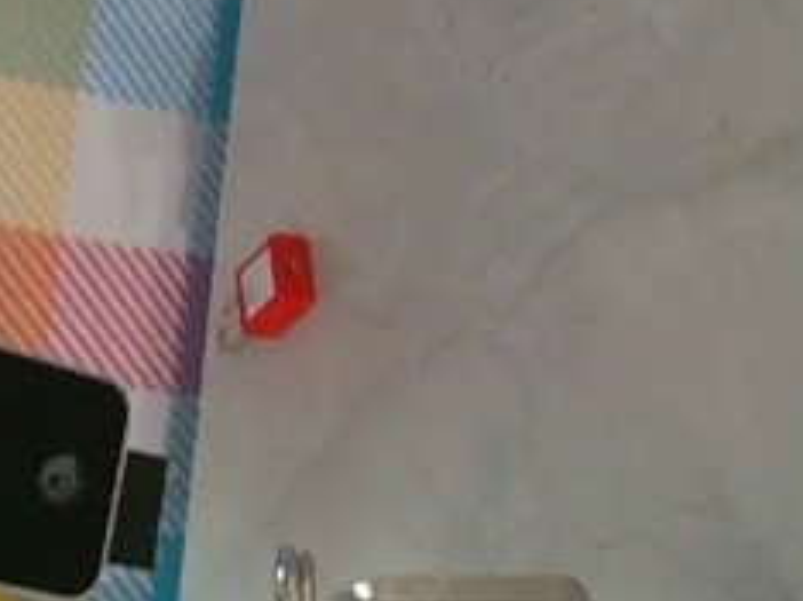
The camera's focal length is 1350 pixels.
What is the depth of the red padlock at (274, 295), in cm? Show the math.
Actual span: about 5.1 cm
Opposite edges: (274, 235), (274, 334)
Apparent span = 334 - 235 = 99 px
Depth = focal length * actual span / apparent span = 1350 * 5.1 / 99 = 69.5 cm
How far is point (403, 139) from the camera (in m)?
0.636
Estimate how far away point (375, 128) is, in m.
0.656
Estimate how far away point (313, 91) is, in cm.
72.1
